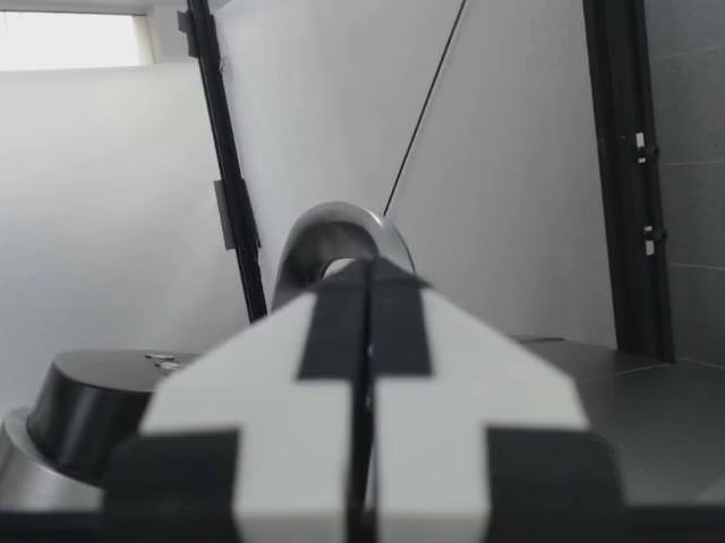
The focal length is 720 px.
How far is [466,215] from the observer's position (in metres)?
0.493

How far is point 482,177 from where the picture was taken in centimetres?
47.2

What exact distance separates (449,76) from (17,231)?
1.851 ft

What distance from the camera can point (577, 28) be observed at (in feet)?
1.250

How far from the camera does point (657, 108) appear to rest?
1.132 ft

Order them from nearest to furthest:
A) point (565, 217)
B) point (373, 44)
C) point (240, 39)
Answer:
point (565, 217) < point (373, 44) < point (240, 39)

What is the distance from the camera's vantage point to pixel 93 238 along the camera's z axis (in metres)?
0.832

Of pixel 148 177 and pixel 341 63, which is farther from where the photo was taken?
pixel 148 177

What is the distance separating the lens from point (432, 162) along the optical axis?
20.17 inches

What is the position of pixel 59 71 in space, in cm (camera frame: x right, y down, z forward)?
(-32.6, -22.9, 78.4)

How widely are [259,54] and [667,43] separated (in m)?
0.449

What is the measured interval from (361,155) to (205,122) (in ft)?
0.987

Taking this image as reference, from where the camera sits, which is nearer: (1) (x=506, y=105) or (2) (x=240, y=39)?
(1) (x=506, y=105)

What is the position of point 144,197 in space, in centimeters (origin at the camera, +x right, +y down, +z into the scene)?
(-24.7, -9.7, 83.1)

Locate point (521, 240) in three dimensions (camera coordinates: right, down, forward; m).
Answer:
(0.102, -0.026, 0.452)

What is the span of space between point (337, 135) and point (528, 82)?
0.741ft

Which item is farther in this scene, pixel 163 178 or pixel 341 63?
pixel 163 178

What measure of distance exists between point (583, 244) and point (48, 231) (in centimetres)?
63.4

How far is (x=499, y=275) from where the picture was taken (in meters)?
0.477

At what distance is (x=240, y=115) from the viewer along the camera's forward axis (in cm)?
76.1

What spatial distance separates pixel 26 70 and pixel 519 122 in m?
0.587

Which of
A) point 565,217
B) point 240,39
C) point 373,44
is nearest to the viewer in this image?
point 565,217

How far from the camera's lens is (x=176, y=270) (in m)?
0.850
